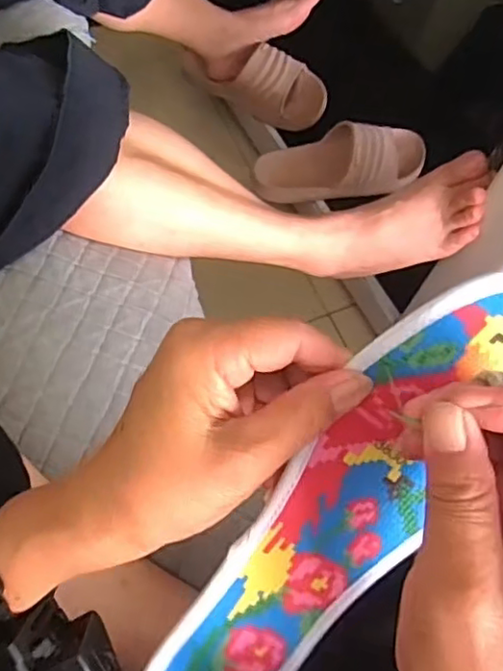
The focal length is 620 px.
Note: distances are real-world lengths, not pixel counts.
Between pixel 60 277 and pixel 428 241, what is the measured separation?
1.187 ft

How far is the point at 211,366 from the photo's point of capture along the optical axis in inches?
8.93

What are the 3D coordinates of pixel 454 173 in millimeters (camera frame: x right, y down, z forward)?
(187, -151, 592)

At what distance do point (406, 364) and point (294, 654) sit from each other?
0.137m

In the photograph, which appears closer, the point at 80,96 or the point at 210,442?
the point at 210,442

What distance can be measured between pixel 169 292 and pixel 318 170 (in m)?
0.482

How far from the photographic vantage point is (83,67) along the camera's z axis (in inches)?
18.68

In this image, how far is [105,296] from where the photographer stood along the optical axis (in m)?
0.476

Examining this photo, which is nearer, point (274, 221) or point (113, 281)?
point (113, 281)

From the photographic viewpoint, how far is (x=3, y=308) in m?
0.460

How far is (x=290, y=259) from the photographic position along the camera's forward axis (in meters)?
0.619

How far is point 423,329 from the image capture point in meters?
0.240

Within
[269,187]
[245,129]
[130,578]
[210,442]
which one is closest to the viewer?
[210,442]

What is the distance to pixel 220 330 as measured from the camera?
235 mm

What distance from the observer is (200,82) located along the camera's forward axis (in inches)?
38.92

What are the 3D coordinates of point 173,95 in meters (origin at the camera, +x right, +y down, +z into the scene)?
(-0.128, -0.395, 1.010)

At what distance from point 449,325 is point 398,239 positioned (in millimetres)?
411

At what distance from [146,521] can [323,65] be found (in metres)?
1.555

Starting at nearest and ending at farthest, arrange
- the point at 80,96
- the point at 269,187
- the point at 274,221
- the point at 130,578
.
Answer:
the point at 130,578 < the point at 80,96 < the point at 274,221 < the point at 269,187

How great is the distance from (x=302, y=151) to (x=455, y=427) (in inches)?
31.33

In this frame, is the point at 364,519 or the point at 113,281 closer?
the point at 364,519

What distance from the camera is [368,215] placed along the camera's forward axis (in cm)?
62.2

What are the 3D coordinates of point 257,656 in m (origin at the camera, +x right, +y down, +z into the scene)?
(0.002, 0.138, 0.273)
